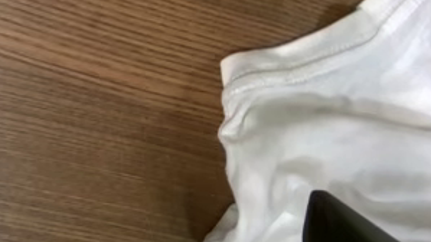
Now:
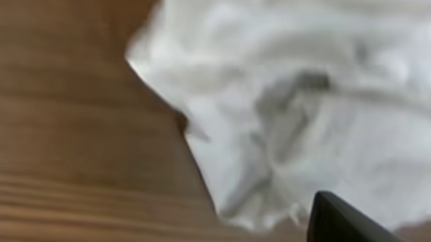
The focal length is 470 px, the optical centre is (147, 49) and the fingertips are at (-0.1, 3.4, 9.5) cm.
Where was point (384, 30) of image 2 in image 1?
[426, 241]
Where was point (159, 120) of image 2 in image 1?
out of view
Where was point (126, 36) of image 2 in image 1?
[202, 233]
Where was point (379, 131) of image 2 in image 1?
out of view
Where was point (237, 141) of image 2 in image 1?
out of view
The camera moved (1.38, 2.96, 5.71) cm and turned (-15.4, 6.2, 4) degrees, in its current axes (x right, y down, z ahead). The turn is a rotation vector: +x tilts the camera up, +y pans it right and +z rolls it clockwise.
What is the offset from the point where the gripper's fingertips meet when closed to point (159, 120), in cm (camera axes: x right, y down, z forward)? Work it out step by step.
In image 1: out of view, so can't triangulate
Depth ≈ 19.9 cm
Right of the camera = (x - centre x) × depth / focal length = (159 - 147) × 19.9 / 470 = 0.5 cm
Down from the camera = (y - centre y) × depth / focal length = (120 - 49) × 19.9 / 470 = 3.0 cm
Offset = (right, down, depth) - fingertips = (0.5, 3.0, 19.9) - (-0.1, 3.4, 9.5) = (0.6, -0.4, 10.4) cm
Is that point where the fingertips would close? no
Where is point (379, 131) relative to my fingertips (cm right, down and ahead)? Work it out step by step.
In image 1: out of view, so can't triangulate
Depth ≈ 23.1 cm
Right of the camera = (x - centre x) × depth / focal length = (379 - 147) × 23.1 / 470 = 11.4 cm
Down from the camera = (y - centre y) × depth / focal length = (131 - 49) × 23.1 / 470 = 4.0 cm
Offset = (right, down, depth) - fingertips = (11.4, 4.0, 23.1) - (-0.1, 3.4, 9.5) = (11.5, 0.6, 13.6) cm
Is that point where the fingertips would close? no
